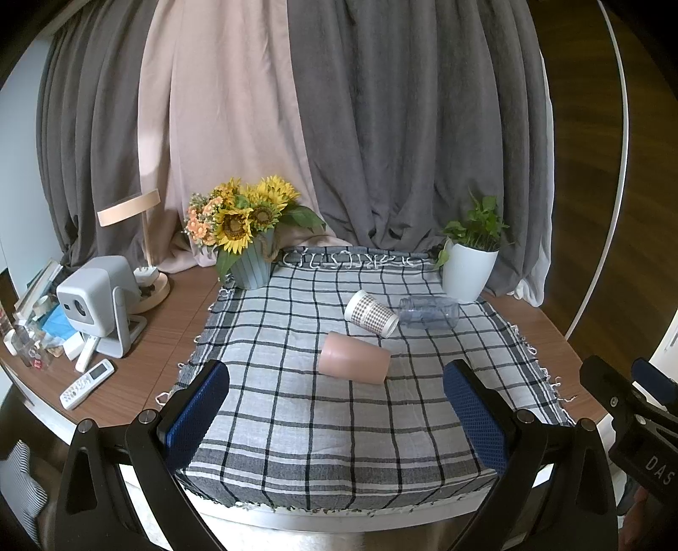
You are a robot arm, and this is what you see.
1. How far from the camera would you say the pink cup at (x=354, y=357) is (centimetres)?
From the lens, the pink cup at (x=354, y=357) is about 39.2 centimetres away.
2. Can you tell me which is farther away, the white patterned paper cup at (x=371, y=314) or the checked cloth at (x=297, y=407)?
As for the white patterned paper cup at (x=371, y=314) and the checked cloth at (x=297, y=407), the farther away is the white patterned paper cup.
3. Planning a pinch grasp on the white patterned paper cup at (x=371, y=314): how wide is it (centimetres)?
A gripper closing on the white patterned paper cup at (x=371, y=314) needs an opening of about 6.0 centimetres.
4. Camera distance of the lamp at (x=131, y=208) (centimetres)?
The depth of the lamp at (x=131, y=208) is 42.4 centimetres.
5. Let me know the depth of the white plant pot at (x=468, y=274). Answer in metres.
Measured from the camera, the white plant pot at (x=468, y=274) is 0.573 metres away.
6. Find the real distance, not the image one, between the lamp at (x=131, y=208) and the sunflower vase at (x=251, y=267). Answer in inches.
The segment joining the lamp at (x=131, y=208) and the sunflower vase at (x=251, y=267) has a length of 13.1 inches.
